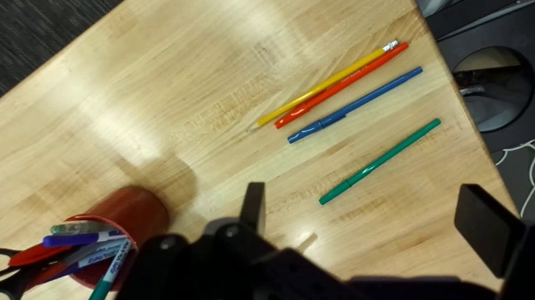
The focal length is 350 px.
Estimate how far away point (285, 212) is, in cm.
41.1
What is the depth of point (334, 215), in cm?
40.6
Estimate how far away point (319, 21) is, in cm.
33.7
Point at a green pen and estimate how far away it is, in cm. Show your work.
Position in the image: (380, 162)
Endpoints: (319, 203), (440, 120)
Apparent span = √((440 − 319)² + (203 − 120)²) = 147 px
Physical span ≈ 15.4 cm
Distance = focal length × physical span ÷ apparent span = 350 × 15.4 ÷ 147 = 36.7 cm
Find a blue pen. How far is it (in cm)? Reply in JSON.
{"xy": [354, 105], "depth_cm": 35.8}
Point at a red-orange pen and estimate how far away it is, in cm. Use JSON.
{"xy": [341, 86], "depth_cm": 35.2}
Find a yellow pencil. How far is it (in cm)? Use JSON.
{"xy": [321, 86], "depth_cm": 35.4}
